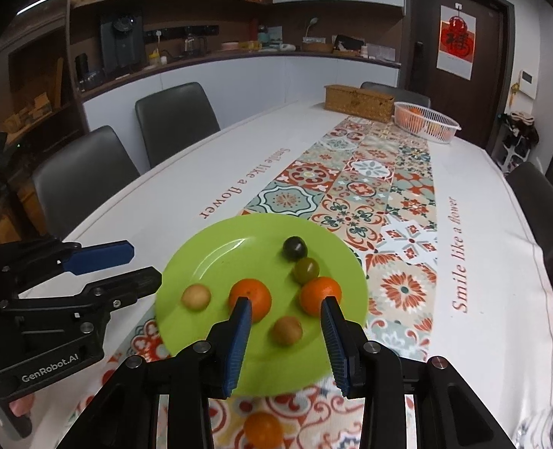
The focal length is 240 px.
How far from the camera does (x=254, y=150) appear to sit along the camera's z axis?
525 millimetres

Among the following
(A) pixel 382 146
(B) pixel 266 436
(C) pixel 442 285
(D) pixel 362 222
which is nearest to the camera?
(B) pixel 266 436

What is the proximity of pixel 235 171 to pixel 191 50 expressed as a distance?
1.358 metres

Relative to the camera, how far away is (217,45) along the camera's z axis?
1372 millimetres

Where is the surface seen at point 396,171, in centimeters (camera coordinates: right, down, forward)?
(25.2, -11.7, 44.5)

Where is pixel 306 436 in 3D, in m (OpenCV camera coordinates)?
(0.023, 0.171, 0.131)

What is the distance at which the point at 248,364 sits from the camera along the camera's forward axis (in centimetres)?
17.4

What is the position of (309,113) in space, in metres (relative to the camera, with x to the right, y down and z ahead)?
(0.115, -0.406, 0.781)

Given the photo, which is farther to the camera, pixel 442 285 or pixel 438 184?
pixel 438 184

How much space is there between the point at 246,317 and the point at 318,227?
19.9cm

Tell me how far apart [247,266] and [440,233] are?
0.294 meters

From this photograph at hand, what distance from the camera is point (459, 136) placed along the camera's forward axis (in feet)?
5.146

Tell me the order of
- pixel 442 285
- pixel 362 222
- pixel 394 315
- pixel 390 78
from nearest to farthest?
pixel 394 315, pixel 442 285, pixel 362 222, pixel 390 78

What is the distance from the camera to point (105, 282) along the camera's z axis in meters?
0.102

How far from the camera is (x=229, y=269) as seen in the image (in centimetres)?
26.3

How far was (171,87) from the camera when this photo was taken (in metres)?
0.899

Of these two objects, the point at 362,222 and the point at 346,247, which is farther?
the point at 362,222

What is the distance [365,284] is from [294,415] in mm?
144

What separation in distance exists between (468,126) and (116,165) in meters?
2.526

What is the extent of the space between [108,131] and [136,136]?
0.680 ft

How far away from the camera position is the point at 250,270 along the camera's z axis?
262 mm

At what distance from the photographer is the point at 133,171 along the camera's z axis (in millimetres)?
730

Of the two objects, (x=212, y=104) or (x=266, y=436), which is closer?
(x=266, y=436)
